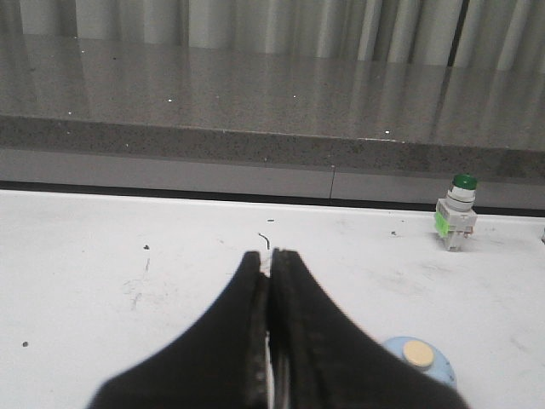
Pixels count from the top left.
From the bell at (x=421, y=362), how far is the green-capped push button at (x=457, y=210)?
0.219 metres
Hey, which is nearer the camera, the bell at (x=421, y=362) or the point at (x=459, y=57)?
The bell at (x=421, y=362)
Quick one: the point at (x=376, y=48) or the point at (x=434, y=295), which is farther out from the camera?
The point at (x=376, y=48)
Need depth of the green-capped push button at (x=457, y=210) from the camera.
0.453 metres
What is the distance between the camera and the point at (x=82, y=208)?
0.497 metres
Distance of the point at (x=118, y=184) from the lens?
0.535 metres
